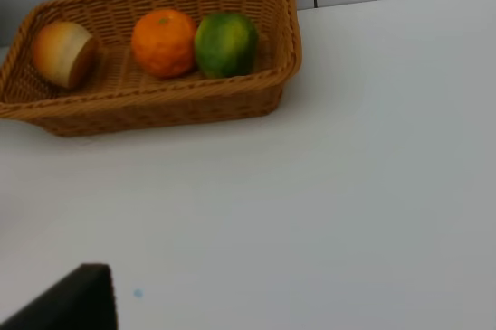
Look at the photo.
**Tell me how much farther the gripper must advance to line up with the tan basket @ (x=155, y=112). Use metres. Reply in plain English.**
The remaining forward travel before the fingers are even with the tan basket @ (x=155, y=112) is 0.409 metres.

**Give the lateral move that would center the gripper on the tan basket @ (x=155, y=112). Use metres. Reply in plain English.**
The side offset from the fingertips to the tan basket @ (x=155, y=112) works out to 0.134 metres to the left.

